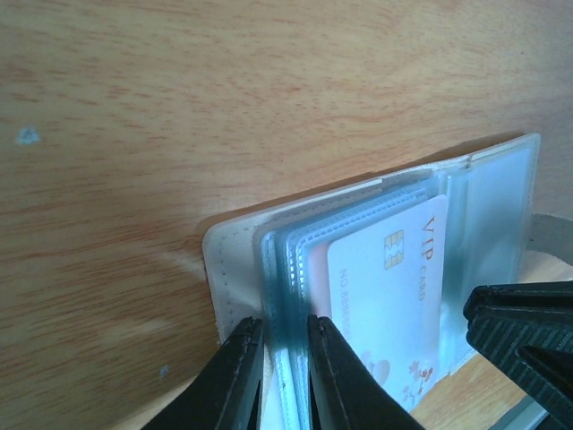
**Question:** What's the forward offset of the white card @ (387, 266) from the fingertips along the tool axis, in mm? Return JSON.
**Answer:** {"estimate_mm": 18}

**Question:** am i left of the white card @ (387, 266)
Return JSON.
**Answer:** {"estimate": true}

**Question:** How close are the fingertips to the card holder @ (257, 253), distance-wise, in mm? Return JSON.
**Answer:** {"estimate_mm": 25}

